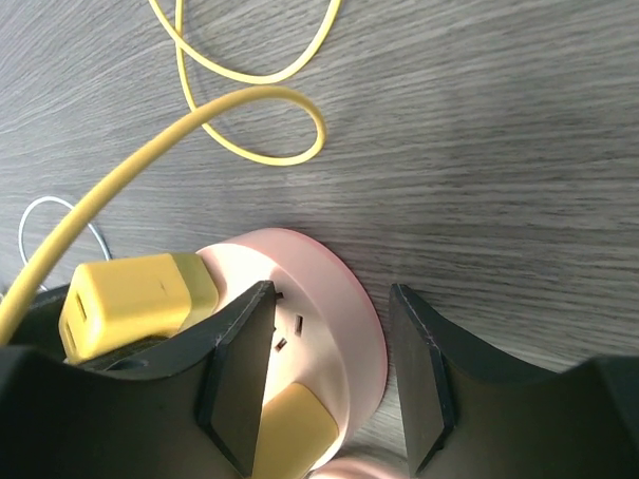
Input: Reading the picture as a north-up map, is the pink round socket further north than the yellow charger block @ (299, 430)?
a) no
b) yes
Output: b
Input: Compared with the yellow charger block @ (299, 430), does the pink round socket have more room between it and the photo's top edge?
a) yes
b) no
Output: b
